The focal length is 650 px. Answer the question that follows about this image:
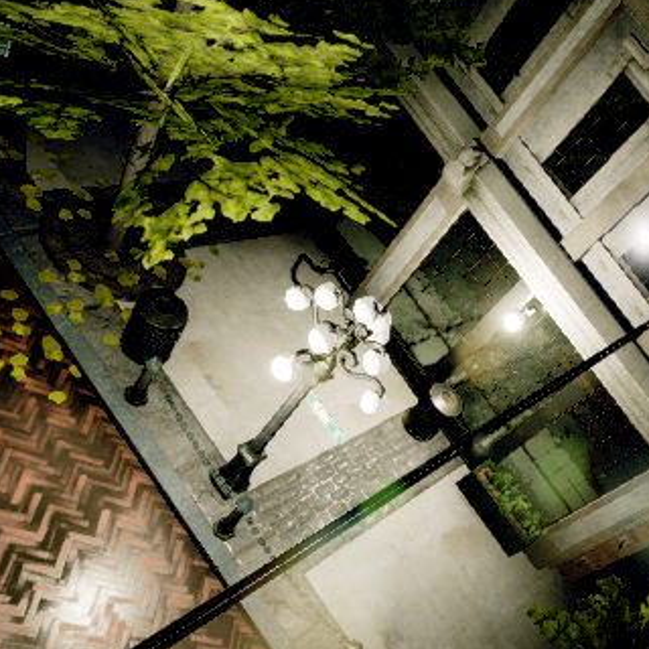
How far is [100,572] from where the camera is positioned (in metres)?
7.16

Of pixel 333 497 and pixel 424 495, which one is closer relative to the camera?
pixel 333 497

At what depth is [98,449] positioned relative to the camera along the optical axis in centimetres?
807

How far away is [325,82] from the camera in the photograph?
582 centimetres

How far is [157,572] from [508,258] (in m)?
5.96

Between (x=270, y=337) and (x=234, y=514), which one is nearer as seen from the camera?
(x=234, y=514)

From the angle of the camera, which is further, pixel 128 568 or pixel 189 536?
pixel 189 536

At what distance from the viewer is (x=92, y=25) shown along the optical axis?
223 inches

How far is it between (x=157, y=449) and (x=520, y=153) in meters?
5.94

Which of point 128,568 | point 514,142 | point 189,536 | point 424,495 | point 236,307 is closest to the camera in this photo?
point 128,568

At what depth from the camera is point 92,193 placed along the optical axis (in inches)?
409

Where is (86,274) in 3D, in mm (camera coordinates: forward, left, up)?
(9388, 3032, 554)

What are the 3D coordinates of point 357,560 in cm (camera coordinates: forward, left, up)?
(840, -44, -318)

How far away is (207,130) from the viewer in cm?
666

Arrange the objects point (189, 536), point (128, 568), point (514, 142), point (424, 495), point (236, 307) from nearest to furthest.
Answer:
point (128, 568), point (189, 536), point (514, 142), point (424, 495), point (236, 307)

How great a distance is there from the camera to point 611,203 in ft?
25.4

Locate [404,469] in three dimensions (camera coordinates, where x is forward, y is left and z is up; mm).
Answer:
(9754, -1238, -2254)

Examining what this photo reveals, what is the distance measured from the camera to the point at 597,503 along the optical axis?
8.64 m

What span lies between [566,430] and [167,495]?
550 cm

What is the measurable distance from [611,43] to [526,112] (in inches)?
47.4

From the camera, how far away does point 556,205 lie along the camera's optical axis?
8473 millimetres

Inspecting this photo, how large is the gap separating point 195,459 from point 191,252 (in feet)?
11.5

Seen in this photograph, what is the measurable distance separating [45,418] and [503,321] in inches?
237
